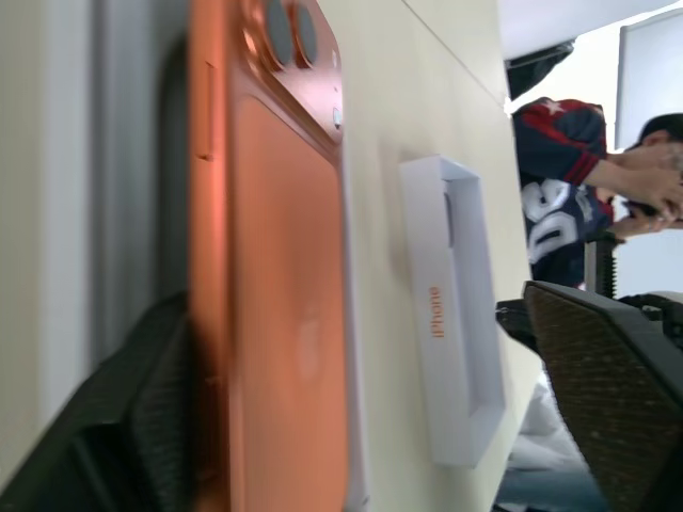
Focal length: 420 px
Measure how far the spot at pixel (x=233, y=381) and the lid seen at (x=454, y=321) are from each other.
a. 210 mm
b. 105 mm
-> a
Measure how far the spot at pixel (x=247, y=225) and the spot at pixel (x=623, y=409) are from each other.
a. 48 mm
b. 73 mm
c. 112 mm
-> b
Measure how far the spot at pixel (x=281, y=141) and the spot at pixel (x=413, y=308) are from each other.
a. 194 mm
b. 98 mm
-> a
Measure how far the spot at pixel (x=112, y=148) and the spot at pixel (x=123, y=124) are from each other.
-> 7 mm
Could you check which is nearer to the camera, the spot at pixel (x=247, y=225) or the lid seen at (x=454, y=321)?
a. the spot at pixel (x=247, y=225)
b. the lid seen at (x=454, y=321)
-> a
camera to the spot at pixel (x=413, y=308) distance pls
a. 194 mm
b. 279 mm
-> b
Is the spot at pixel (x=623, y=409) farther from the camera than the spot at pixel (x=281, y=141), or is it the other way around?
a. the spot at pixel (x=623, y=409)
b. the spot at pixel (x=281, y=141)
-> b
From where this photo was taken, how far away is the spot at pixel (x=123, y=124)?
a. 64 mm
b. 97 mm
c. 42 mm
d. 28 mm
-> b
